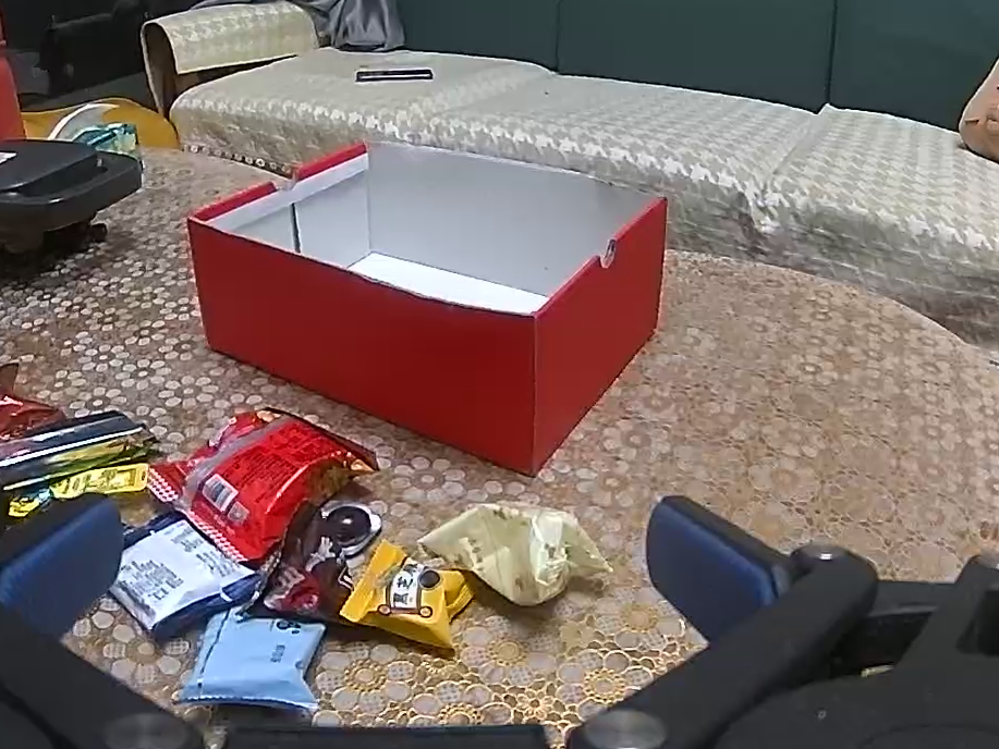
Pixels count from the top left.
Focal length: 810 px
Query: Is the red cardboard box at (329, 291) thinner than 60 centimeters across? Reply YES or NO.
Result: YES
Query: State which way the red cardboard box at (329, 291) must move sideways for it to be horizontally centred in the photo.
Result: right
